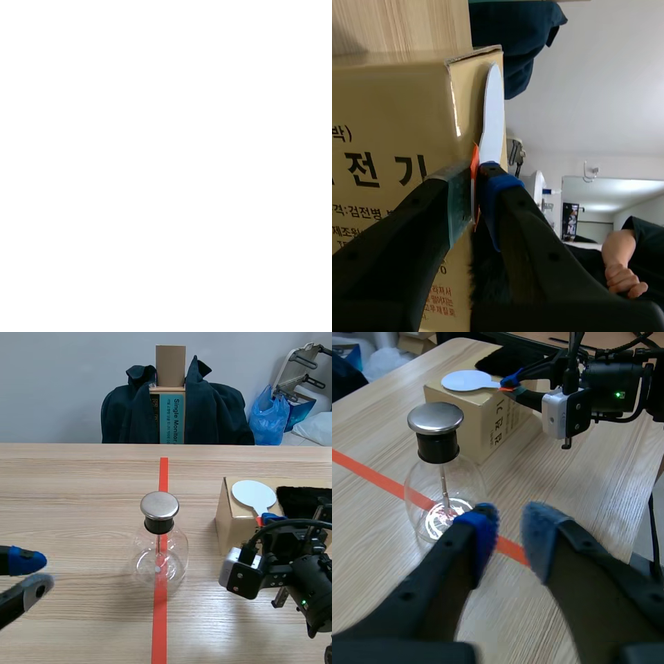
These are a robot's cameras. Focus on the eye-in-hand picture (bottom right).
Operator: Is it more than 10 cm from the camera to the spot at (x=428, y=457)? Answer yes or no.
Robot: yes
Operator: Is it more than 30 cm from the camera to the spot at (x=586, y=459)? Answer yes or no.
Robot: yes
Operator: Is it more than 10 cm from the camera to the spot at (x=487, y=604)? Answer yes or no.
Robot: yes
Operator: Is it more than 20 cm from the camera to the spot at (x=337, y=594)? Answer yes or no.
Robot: yes
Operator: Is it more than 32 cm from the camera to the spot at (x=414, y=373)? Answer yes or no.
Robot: yes
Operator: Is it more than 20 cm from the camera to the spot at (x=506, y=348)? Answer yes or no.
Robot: yes
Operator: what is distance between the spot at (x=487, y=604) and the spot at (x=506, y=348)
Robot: About 38.7 cm.
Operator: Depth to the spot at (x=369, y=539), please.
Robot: It's about 32.9 cm away.
